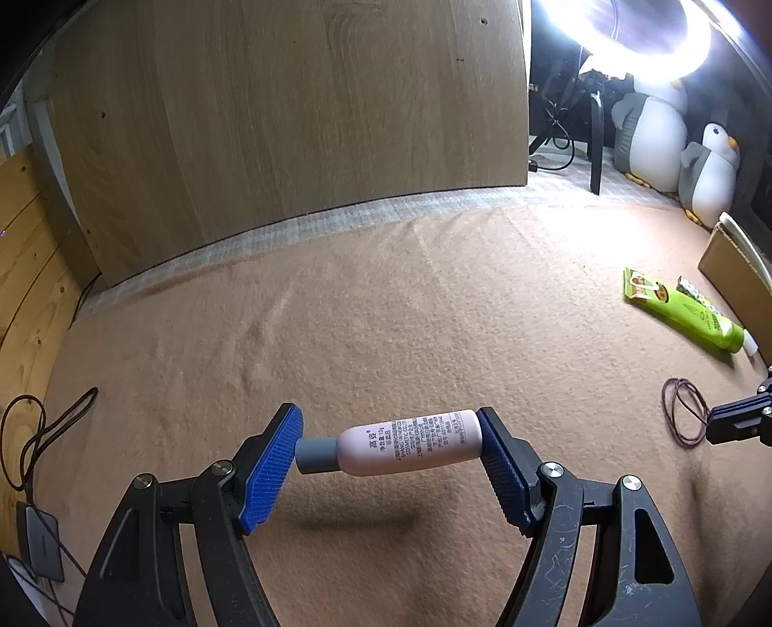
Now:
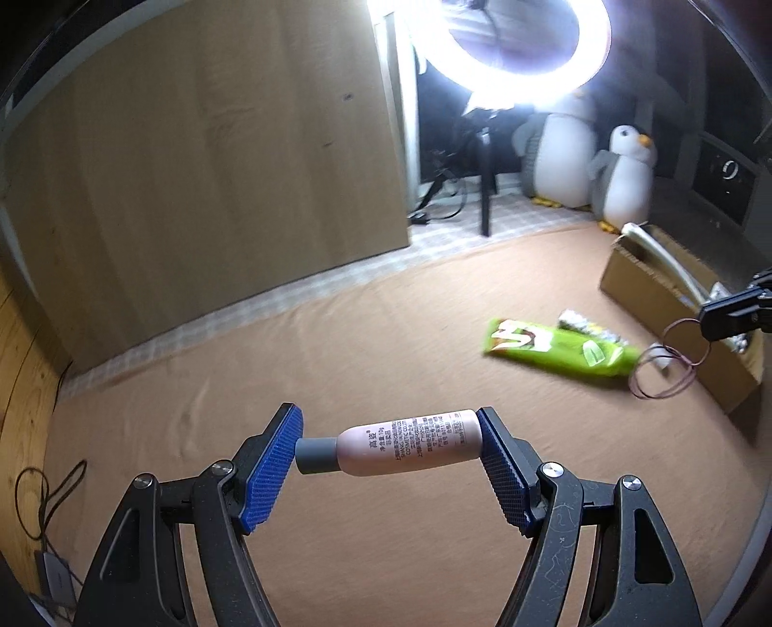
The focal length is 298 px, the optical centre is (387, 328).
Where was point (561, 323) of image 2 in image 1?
[680, 288]
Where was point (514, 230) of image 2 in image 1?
[617, 196]
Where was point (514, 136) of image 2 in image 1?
[613, 110]
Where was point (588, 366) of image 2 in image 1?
[709, 332]
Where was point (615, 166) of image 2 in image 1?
[706, 160]
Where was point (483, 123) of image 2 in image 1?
[597, 86]
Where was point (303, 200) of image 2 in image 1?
[428, 108]
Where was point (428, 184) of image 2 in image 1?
[532, 137]
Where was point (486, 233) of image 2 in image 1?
[597, 191]
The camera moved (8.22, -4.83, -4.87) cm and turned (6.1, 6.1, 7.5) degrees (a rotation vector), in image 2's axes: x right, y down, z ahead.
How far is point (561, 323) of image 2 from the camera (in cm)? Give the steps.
Same point in image 1: (680, 288)
Lens distortion: too large to triangulate
Depth by eye ≈ 26.3 cm
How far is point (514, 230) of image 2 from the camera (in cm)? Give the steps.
Same point in image 1: (617, 196)
Lens distortion: too large to triangulate
Depth by eye ≈ 40.7 cm
